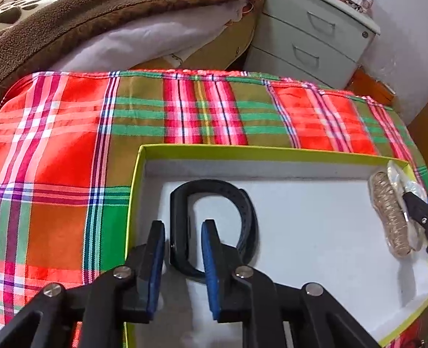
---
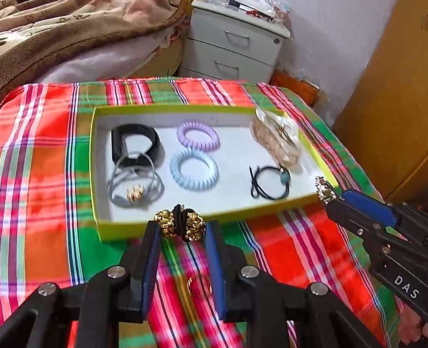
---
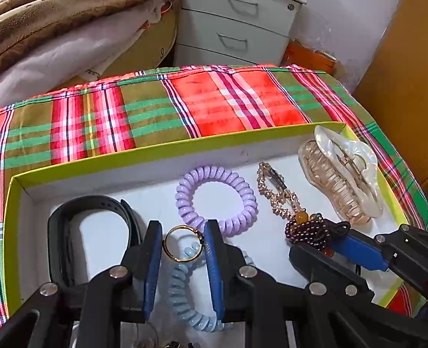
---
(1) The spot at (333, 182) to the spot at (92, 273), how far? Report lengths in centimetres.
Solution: The distance is about 17.9 centimeters.
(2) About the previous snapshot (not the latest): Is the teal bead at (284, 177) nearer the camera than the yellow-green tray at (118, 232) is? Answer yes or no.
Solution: No
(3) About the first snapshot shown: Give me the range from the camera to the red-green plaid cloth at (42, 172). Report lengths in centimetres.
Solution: Somewhere near 12.9 centimeters.
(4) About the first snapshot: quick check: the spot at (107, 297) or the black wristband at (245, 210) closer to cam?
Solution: The spot at (107, 297) is closer.
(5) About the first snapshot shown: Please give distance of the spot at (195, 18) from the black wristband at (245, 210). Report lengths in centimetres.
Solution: About 42.7 centimeters apart.
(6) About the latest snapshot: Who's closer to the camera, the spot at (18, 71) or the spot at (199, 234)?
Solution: It's the spot at (199, 234).
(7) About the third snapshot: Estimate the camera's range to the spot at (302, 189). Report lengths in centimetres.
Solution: Approximately 18.0 centimeters.
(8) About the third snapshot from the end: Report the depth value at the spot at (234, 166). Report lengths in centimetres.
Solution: I'd say 15.6 centimeters.
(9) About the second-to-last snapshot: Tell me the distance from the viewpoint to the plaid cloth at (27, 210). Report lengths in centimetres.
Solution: I'd say 16.0 centimeters.
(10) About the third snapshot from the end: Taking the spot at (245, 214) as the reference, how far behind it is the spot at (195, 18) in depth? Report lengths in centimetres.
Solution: My estimate is 25.5 centimeters.
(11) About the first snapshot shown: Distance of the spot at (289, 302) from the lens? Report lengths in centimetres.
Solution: About 7.2 centimeters.
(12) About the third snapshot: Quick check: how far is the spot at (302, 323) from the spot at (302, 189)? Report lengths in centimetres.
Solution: Close to 12.8 centimeters.
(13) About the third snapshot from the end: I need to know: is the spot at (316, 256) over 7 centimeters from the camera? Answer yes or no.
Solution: Yes
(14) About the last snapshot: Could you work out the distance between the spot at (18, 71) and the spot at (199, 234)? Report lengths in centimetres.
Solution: I'd say 35.0 centimeters.
